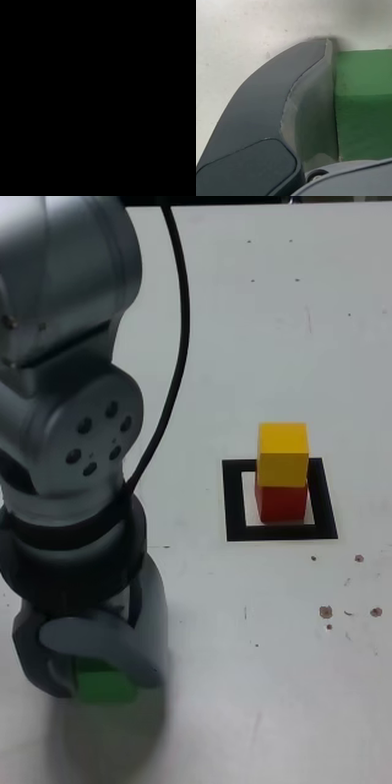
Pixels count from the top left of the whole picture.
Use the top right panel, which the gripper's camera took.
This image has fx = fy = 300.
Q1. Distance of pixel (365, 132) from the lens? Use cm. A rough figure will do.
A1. 12 cm

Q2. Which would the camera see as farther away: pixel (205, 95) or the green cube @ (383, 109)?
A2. pixel (205, 95)

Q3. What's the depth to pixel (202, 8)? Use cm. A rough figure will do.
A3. 15 cm

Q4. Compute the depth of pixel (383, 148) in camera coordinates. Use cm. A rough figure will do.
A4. 13 cm

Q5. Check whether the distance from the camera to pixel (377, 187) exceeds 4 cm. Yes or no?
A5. yes

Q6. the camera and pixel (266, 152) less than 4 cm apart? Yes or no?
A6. no

